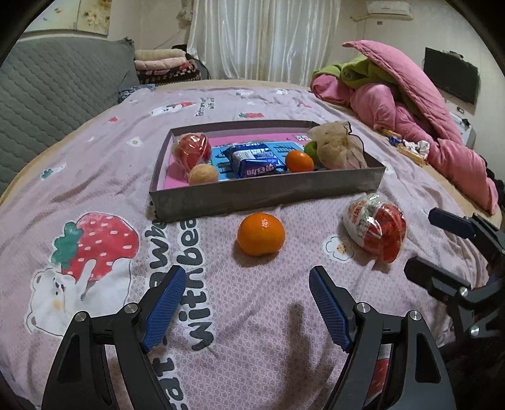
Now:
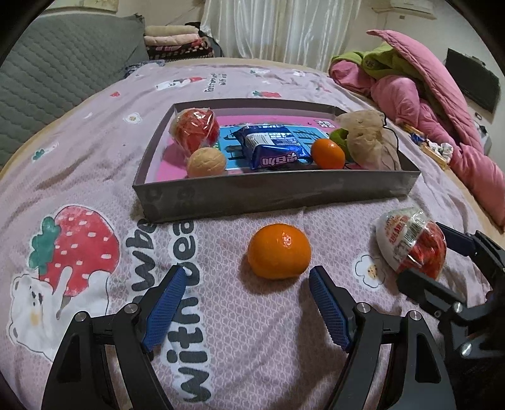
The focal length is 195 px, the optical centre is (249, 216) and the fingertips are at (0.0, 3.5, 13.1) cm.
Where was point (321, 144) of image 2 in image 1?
[293, 155]
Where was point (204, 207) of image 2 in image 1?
[203, 208]
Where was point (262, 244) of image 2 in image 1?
[247, 228]
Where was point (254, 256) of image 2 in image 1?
[242, 238]
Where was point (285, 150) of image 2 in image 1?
[264, 162]
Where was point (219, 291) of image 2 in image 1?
[218, 266]
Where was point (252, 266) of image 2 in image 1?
[241, 246]
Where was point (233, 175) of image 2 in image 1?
[224, 182]
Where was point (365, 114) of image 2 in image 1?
[330, 126]
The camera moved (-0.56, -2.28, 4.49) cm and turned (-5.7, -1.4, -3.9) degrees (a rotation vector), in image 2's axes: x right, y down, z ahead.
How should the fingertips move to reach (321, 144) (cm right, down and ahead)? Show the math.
Match in image 1: (293, 155)
Lens distortion: too large to triangulate
Estimated depth: about 17.0 cm
Right of the camera: about 6.9 cm
Down from the camera: about -6.9 cm
From the fingertips = (right, down, depth) - fingertips = (6.9, -6.9, 17.0) - (0.0, 3.5, 13.1) = (6.9, -10.4, 3.9) cm
If I closed now, would that point be between the fingertips? no
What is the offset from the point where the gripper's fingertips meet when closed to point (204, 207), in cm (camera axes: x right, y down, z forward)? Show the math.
Match in image 1: (203, 208)
Lens distortion: small
With the camera's turn undone = (203, 208) rotated by (5.7, 1.4, 3.9) degrees = (209, 186)
Shift in y = 186 - 207 = -21 px
Pixels from centre = 186 - 216 = -30 px
Depth = (focal length * move down - pixels from centre * move ahead) / shift = (195 * (-2.28) - (-30) * 4.49) / (-21) = (-444.6 - (-134.7)) / (-21) = -309.9 / (-21) = 14.8 cm
Right of the camera = (x - centre x) * depth / focal length = (204 - 249) * 14.8 / 195 = -3.4 cm
Down from the camera = (y - centre y) * depth / focal length = (207 - 216) * 14.8 / 195 = -0.7 cm
From the fingertips = (right, down, depth) - fingertips = (-3.4, -0.7, 14.8) - (0.0, 3.5, 13.1) = (-3.4, -4.2, 1.7) cm
If I closed now, would that point be between the fingertips? no
